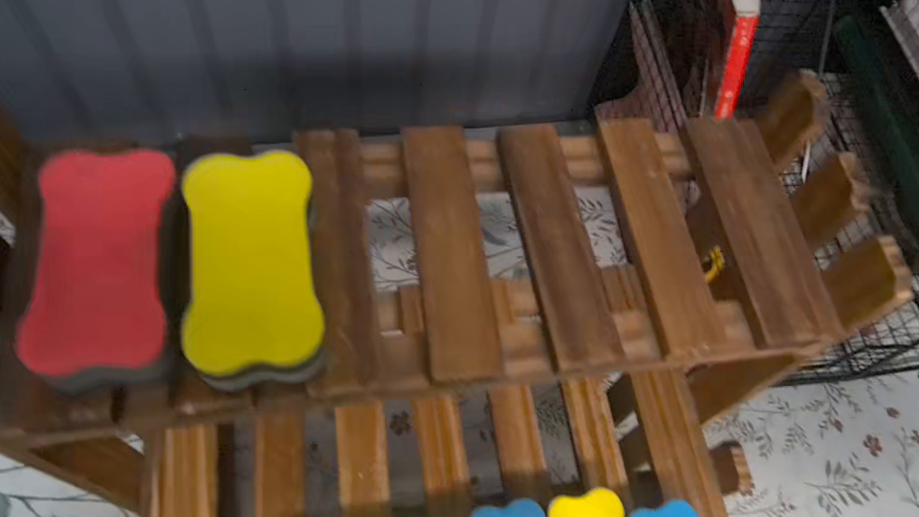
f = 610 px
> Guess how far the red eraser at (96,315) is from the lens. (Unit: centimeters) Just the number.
17.1
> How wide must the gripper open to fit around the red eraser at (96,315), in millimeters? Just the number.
33
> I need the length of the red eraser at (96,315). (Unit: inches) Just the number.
2.6
